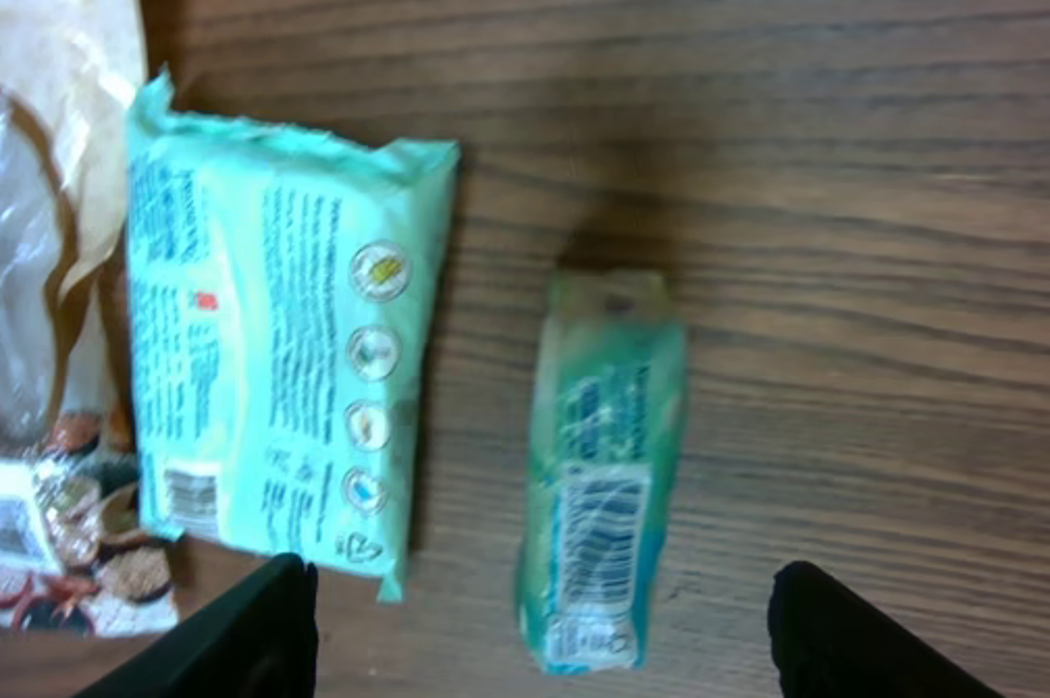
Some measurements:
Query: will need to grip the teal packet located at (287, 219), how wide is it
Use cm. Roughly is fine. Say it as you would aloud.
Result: seven centimetres
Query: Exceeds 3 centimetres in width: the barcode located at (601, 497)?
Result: no
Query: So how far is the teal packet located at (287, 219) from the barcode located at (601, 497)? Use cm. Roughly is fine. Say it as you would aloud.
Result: nine centimetres
